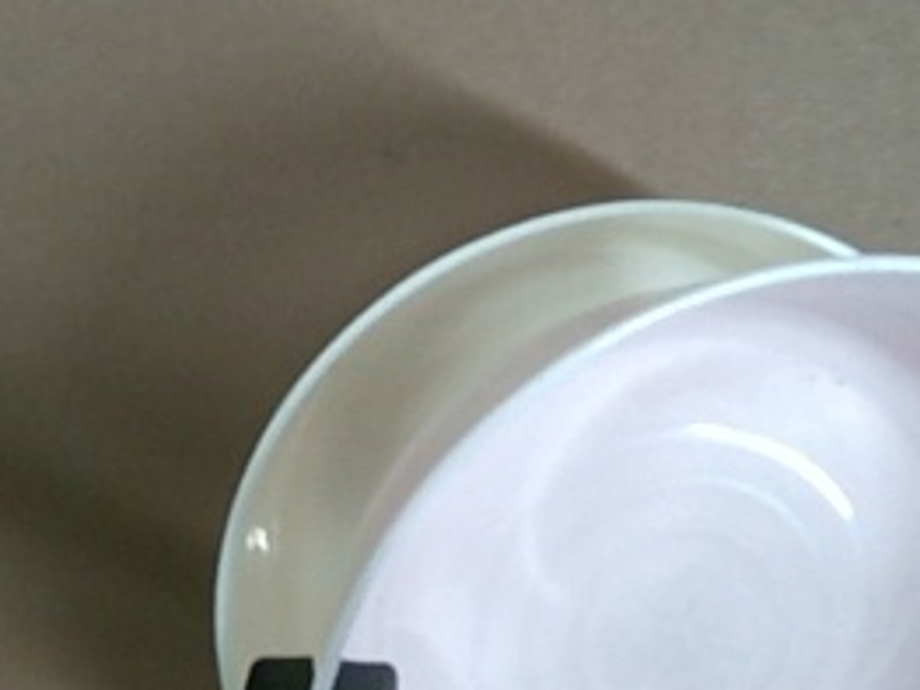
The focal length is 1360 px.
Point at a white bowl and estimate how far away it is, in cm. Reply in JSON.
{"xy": [365, 446], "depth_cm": 21.7}
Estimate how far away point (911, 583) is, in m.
0.177
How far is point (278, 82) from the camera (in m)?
0.212
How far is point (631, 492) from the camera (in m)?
0.176
